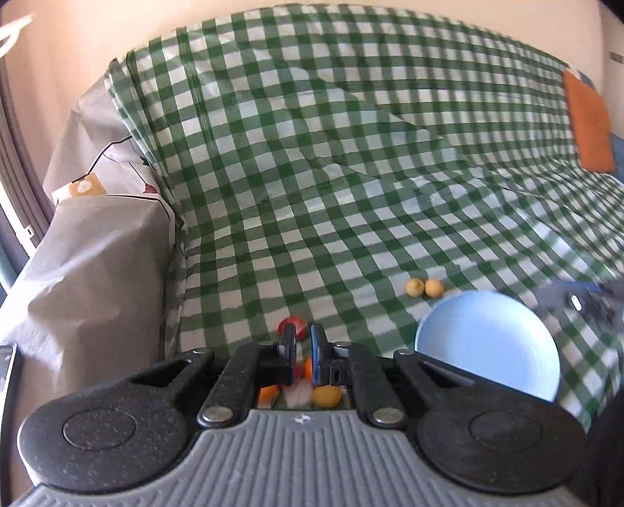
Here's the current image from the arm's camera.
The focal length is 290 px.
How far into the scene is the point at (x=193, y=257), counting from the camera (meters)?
About 0.493 m.

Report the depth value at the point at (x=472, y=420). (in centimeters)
About 5.2 cm.

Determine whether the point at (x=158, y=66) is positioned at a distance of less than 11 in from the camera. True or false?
False.

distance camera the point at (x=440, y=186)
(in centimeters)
About 55.1 cm.

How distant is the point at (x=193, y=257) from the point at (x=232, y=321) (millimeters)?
About 177 mm.

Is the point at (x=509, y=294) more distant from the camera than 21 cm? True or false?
True.

